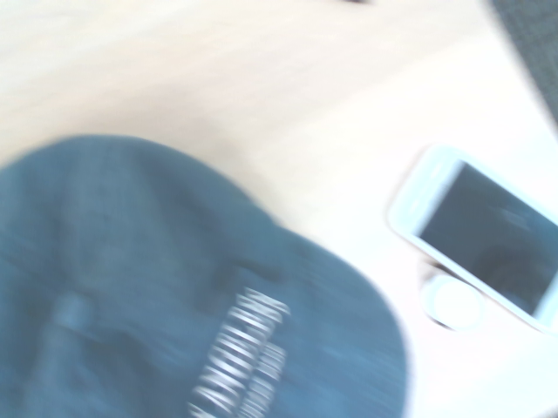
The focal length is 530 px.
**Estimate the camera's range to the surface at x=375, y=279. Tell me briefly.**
The surface at x=375, y=279 has a depth from the camera of 34.5 centimetres.

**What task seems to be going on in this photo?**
It isn't clear, but the camera seems to be looking over everyday items on a table, perhaps to pick one up.

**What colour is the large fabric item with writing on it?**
Dark blue

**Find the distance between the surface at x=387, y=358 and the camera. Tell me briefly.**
The surface at x=387, y=358 appears at a camera distance of 30.5 centimetres.

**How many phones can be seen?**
There is one phone.

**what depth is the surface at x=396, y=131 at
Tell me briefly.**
In this image, the depth of the surface at x=396, y=131 is roughly 34.9 centimetres.

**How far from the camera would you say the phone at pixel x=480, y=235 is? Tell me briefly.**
The depth of the phone at pixel x=480, y=235 is 34.5 centimetres.

